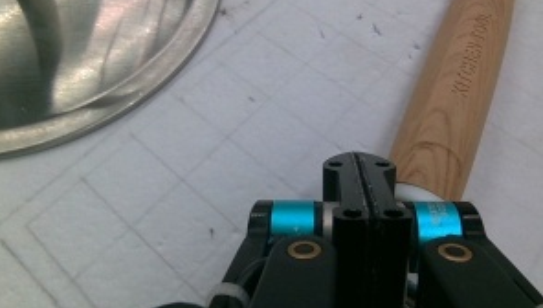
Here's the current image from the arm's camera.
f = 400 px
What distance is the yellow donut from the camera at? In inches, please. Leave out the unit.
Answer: No yellow donut visible.
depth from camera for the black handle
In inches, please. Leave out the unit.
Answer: Not in the image.
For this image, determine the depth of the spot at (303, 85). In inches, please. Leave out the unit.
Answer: 5.5
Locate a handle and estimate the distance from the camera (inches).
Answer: (465, 68), 4.6 in
